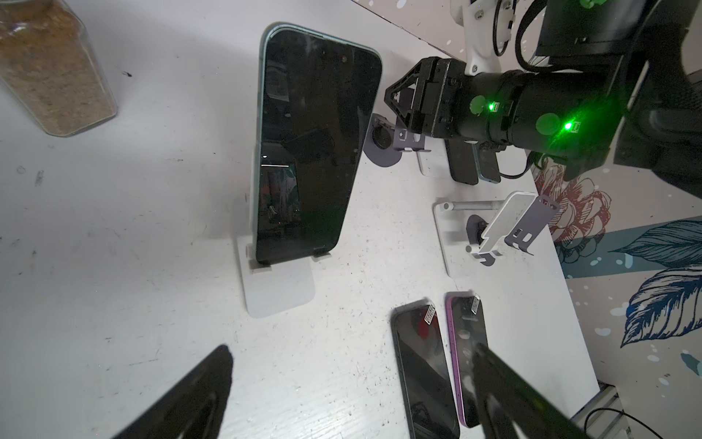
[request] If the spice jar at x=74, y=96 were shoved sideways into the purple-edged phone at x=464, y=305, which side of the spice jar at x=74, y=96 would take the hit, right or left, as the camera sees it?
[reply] Right.
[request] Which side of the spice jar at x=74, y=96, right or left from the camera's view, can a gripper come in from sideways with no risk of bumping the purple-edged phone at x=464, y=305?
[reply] Left.
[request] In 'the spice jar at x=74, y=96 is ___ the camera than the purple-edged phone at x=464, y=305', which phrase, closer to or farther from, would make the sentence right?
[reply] Closer to.
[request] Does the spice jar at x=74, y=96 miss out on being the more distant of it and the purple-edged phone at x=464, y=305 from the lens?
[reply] Yes.
